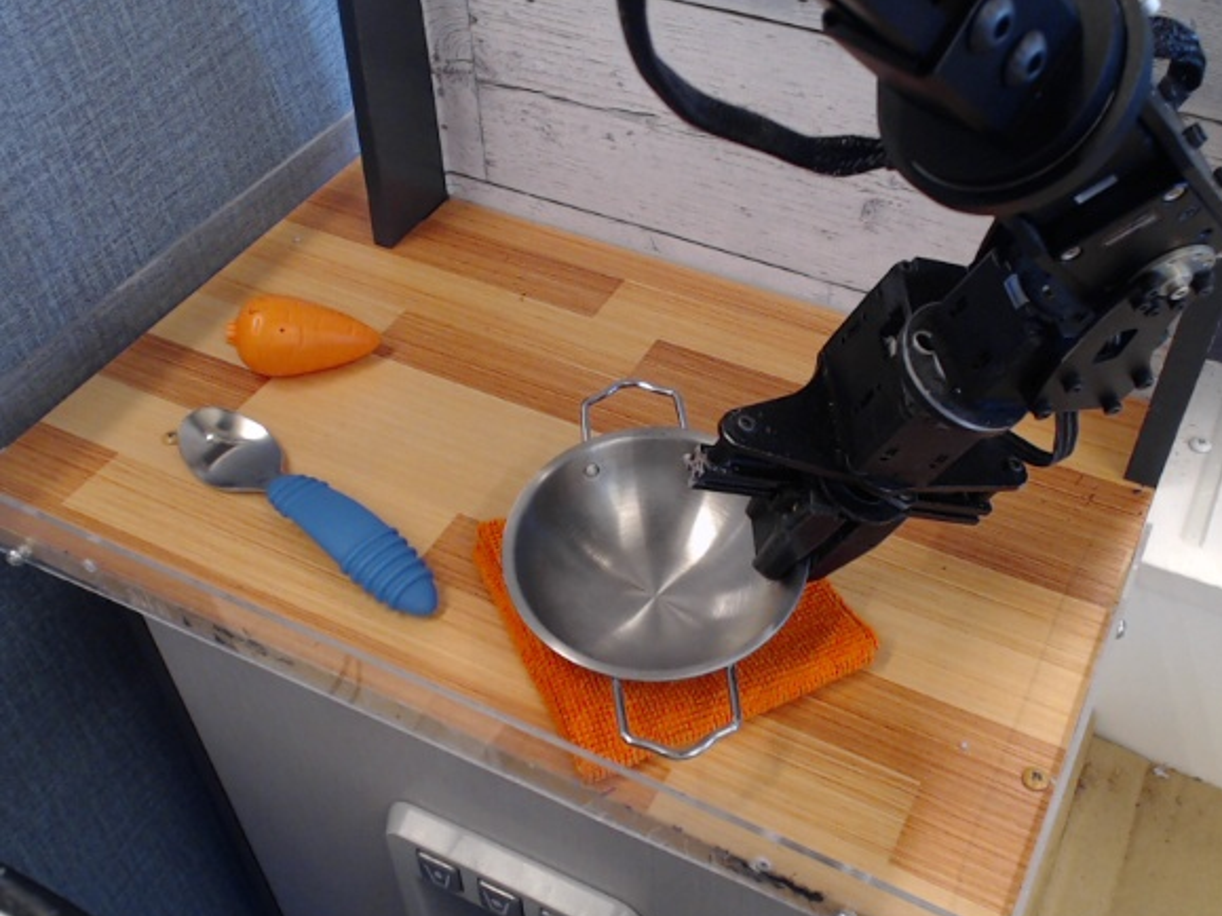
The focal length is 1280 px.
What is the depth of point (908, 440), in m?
0.351
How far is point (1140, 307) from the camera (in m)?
0.286
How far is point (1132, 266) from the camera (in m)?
0.273
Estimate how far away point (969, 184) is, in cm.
23.0
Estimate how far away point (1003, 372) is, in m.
0.318
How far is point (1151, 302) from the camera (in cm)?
28.6
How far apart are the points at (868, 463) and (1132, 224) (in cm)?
11.9
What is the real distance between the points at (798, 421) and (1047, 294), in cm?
8.3
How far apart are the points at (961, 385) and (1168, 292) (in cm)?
6.2
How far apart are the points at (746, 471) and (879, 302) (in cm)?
6.1
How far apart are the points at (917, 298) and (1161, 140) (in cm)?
10.5
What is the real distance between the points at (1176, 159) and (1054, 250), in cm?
3.0
